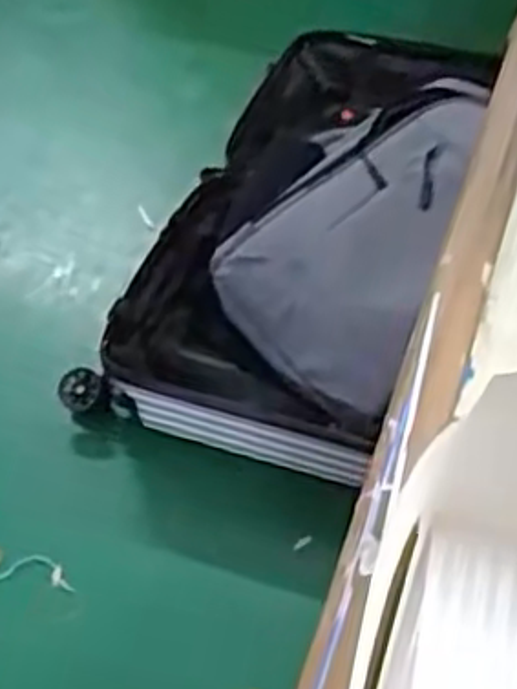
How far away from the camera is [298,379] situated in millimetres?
1248

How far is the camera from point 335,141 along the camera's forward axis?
133.4 cm

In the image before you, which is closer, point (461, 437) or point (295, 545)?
point (461, 437)

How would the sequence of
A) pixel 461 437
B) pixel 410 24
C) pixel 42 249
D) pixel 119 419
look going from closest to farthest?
pixel 461 437 < pixel 119 419 < pixel 42 249 < pixel 410 24

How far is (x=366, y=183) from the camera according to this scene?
48.76 inches

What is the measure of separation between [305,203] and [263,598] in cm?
44.8

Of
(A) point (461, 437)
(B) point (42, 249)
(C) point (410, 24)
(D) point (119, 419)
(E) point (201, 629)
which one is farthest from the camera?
(C) point (410, 24)

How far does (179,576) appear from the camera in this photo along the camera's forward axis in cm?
118.1

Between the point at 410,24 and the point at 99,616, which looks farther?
the point at 410,24

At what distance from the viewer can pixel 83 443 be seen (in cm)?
129.3

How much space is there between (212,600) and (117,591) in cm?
11.8

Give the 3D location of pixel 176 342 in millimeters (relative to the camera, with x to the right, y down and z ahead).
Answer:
(-98, 0, 1322)

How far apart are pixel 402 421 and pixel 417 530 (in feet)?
0.225

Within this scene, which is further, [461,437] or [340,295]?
[340,295]

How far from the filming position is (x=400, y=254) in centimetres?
122.5

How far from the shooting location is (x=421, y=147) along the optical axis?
1247 millimetres

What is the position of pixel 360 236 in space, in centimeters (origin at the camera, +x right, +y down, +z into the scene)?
(11.7, -12.0, 122.7)

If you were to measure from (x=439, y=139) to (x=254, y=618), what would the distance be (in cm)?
58.7

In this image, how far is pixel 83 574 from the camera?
4.011 feet

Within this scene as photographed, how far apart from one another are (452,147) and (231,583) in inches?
22.14

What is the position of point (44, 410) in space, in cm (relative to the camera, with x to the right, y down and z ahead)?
(-26.7, 8.5, 137.2)

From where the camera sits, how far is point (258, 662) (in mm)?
1114

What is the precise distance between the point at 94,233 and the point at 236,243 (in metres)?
0.387
